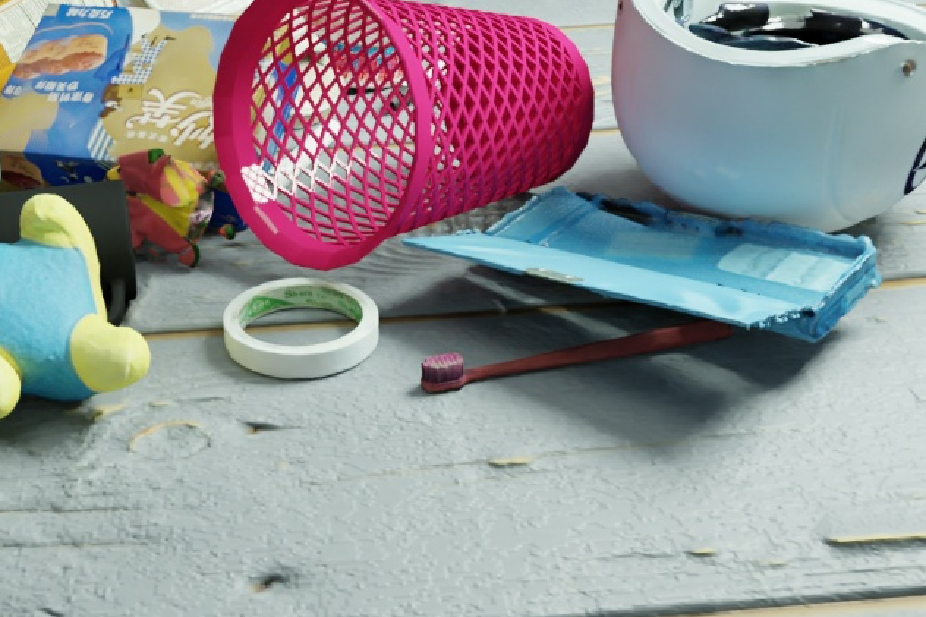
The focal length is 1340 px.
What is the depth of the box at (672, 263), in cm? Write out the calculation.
Opposite edges: (411, 236), (854, 306)
Actual size parallel to the image plane ≈ 26.9 cm
Apparent size = √((854 - 411)² + (306 - 236)²) = 448 px
Distance from the camera = focal length · actual size / apparent size = 1340 · 26.9 / 448 = 80.5 cm
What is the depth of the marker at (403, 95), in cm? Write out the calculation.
Opposite edges: (388, 107), (446, 62)
Actual size parallel to the image plane ≈ 6.5 cm
Apparent size = √((446 - 388)² + (107 - 62)²) = 73 px
Distance from the camera = focal length · actual size / apparent size = 1340 · 6.5 / 73 = 119.3 cm
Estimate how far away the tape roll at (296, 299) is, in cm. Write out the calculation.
Opposite edges: (222, 328), (379, 328)
Actual size parallel to the image plane ≈ 9.5 cm
Apparent size = 379 - 222 = 157 px
Distance from the camera = focal length · actual size / apparent size = 1340 · 9.5 / 157 = 81.1 cm
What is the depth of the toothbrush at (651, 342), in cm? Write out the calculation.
Opposite edges: (420, 377), (730, 326)
Actual size parallel to the image plane ≈ 18.0 cm
Apparent size = √((730 - 420)² + (377 - 326)²) = 314 px
Distance from the camera = focal length · actual size / apparent size = 1340 · 18.0 / 314 = 76.8 cm
